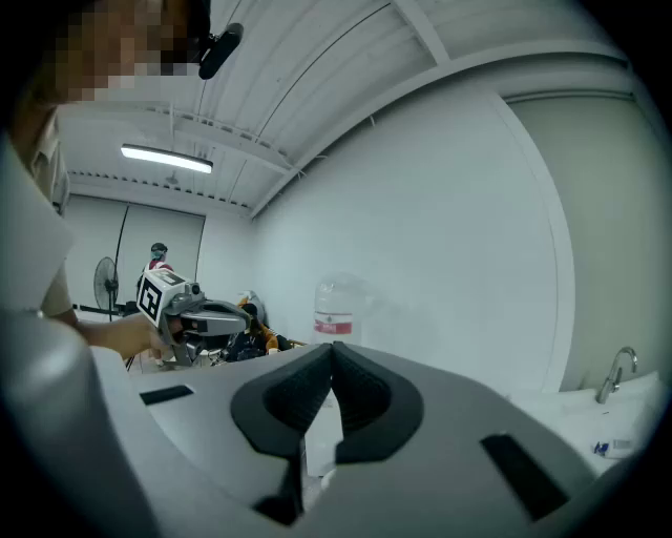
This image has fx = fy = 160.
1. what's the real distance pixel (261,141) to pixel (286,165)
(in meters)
Between pixel (261,141) and pixel (286,165), the distance is 0.44 m.
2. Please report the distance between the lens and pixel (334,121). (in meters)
From the lens, pixel (334,121) is about 1.33 m away.
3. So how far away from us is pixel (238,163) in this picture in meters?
From the lens, pixel (238,163) is about 1.93 m away.
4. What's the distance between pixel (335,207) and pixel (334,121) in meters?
Pixel (335,207) and pixel (334,121) sit about 0.98 m from each other.
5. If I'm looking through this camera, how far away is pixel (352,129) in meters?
In this image, the depth of pixel (352,129) is roughly 1.44 m.
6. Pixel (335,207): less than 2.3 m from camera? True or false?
True.
